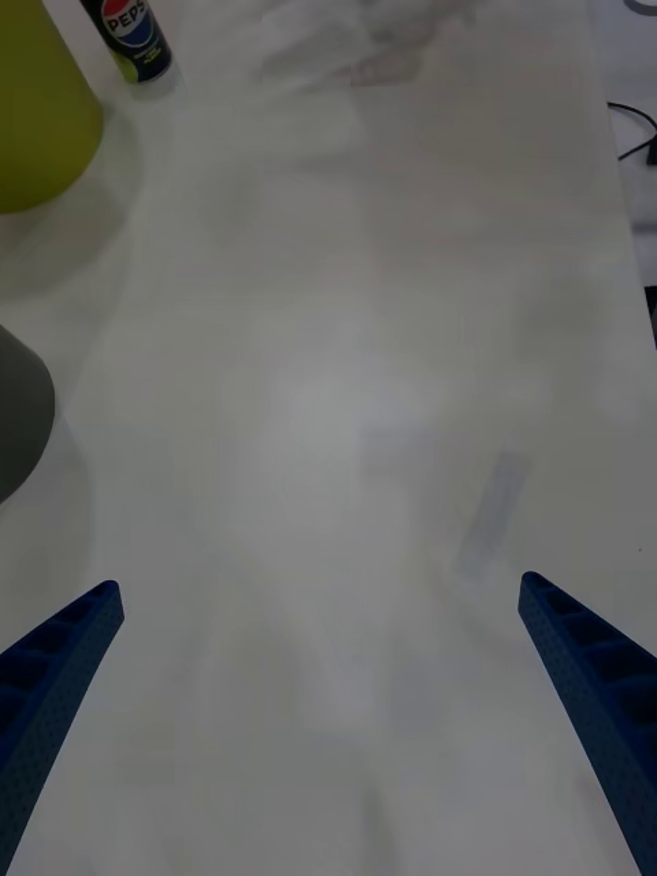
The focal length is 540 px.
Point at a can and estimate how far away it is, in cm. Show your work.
Location: (133, 34)
Opposite edges: (107, 45), (155, 17)
Size in pixels = √((155 − 107)² + (45 − 17)²) = 56 px
Real size ≈ 5.0 cm
Depth = focal length × real size / size in pixels = 540 × 5.0 / 56 = 48.2 cm
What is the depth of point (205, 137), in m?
0.489
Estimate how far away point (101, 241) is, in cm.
47.6
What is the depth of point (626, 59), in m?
1.269
